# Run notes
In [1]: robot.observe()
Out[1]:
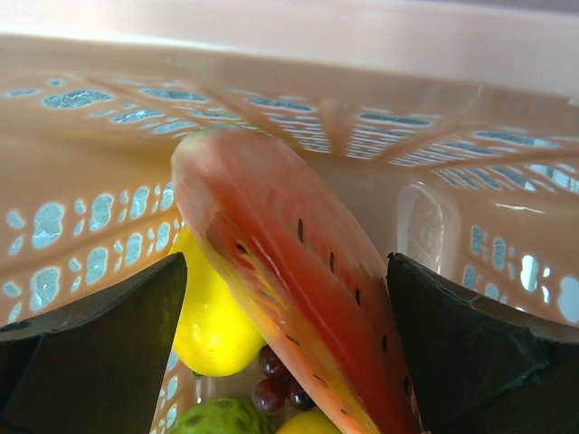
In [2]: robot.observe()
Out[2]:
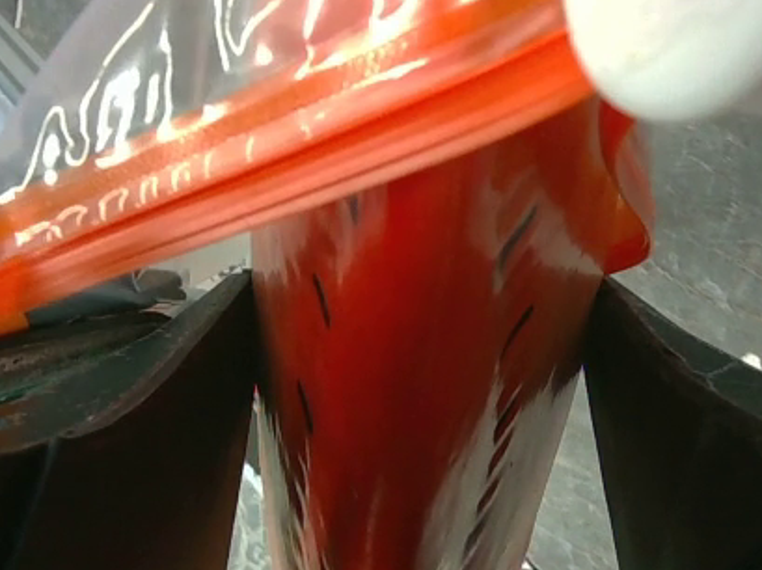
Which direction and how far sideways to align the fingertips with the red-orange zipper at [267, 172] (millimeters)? About 17 mm left.
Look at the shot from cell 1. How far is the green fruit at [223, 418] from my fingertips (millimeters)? roughly 116 mm
